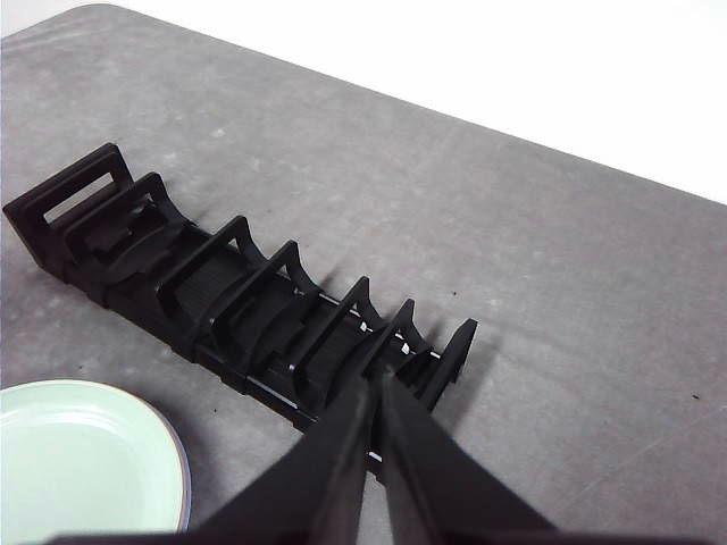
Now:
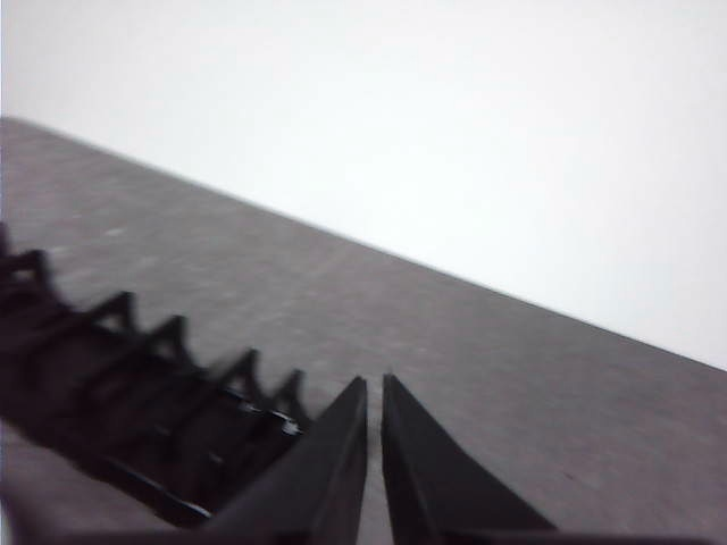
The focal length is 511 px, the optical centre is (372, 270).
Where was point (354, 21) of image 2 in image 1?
out of view
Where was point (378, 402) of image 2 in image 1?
[492, 314]
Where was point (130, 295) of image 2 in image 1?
[245, 220]
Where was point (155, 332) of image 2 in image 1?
[273, 258]
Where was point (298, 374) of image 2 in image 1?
[411, 302]
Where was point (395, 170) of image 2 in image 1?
[512, 37]
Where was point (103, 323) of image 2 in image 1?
[224, 244]
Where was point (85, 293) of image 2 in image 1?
[202, 204]
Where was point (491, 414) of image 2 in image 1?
[614, 326]
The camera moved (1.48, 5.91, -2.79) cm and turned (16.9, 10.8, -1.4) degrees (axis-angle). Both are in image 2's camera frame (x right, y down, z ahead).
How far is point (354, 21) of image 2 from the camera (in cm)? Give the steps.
In image 1: out of view, so can't triangulate
Estimated depth ≈ 65.9 cm
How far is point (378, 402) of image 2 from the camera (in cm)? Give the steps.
In image 1: (492, 314)
Lens distortion: small
With the camera's turn undone = (492, 314) rotated by (-16.9, -10.8, 1.4) degrees = (395, 474)
Disparity in y = 474 - 402 = 72 px
Pixels from centre = 474 - 270 = 204 px
Depth = (focal length × move down - pixels from centre × move ahead) / disparity = (511 × 5.91 - 204 × (-2.79)) / 72 = (3020.01 - (-569.16)) / 72 = 3589.17 / 72 = 49.8 cm
